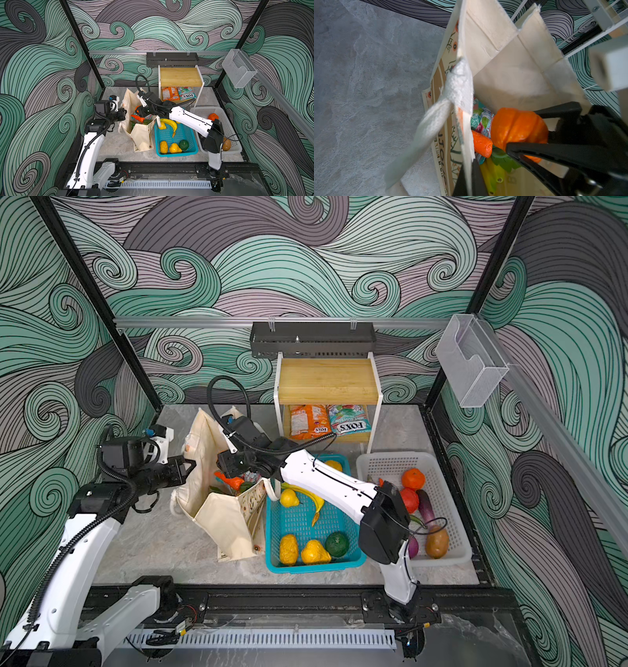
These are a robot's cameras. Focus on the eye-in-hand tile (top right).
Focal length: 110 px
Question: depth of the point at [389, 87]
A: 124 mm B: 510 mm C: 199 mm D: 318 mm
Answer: D

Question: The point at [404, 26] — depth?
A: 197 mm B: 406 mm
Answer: B

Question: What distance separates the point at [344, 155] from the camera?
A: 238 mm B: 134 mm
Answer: A

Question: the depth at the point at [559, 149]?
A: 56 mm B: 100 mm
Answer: B

